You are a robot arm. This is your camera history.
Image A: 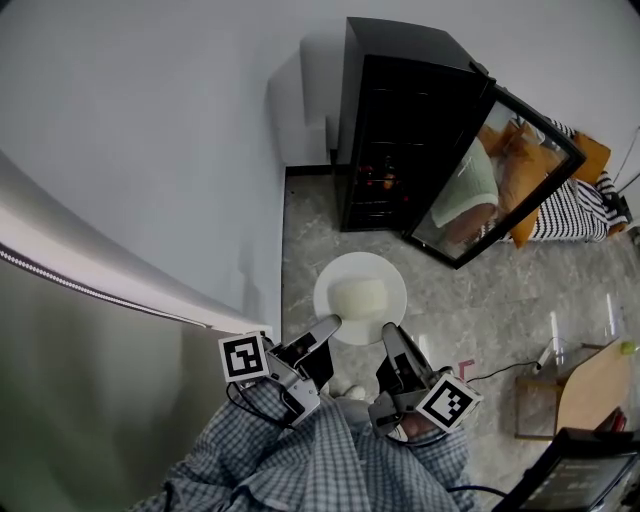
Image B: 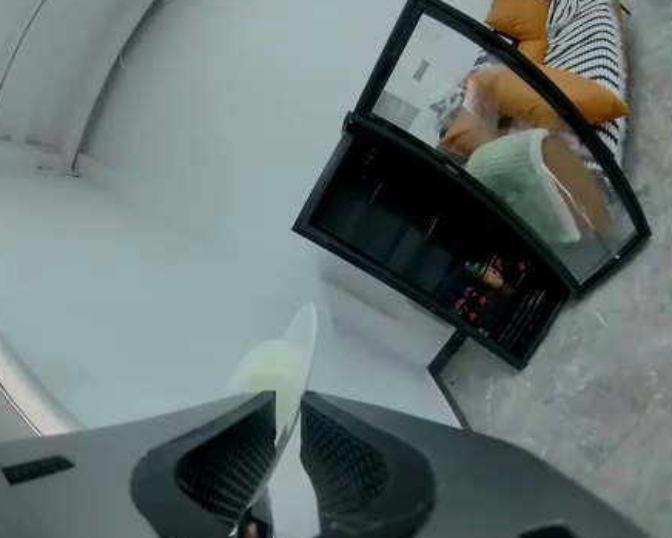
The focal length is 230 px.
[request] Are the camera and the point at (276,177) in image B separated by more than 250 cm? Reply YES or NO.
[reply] NO
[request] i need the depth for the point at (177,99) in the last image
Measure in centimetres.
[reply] 93.9
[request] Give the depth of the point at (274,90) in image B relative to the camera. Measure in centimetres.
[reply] 96.4
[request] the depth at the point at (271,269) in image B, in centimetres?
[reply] 109.5
